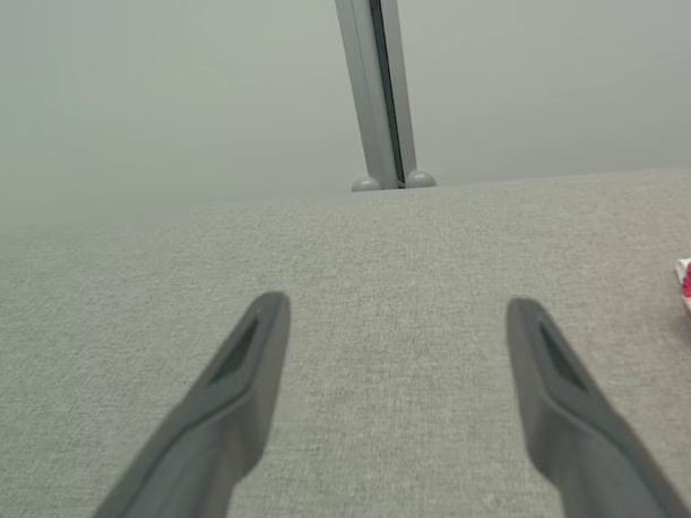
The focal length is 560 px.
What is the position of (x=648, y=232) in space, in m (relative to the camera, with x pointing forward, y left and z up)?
(0.291, -0.168, 0.015)

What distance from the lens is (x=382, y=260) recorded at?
1.025ft

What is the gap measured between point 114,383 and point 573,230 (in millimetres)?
253

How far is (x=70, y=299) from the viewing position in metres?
0.343

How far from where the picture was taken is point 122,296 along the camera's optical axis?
332 mm

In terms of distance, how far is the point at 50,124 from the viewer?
0.761m

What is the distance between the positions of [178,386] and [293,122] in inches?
19.24

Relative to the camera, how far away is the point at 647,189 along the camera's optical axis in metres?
0.343

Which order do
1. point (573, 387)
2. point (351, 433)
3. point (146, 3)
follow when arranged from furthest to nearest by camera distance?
point (146, 3) → point (351, 433) → point (573, 387)

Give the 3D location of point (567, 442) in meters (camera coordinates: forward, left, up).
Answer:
(0.075, -0.032, -0.026)

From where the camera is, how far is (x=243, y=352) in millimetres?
92

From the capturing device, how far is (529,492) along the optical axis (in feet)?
0.578

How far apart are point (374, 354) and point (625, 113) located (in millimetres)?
511

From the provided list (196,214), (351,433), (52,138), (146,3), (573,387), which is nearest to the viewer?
(573,387)

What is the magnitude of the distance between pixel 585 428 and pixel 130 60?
2.386ft

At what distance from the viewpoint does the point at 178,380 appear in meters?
0.257

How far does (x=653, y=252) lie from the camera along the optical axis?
27.4 cm

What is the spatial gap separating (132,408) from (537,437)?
209 mm

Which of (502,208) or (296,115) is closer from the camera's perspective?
(502,208)

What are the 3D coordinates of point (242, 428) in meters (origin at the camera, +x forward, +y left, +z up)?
(0.083, 0.015, -0.025)

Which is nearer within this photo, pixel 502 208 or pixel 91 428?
pixel 91 428

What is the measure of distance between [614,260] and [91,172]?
0.717m

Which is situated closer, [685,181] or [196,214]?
[685,181]
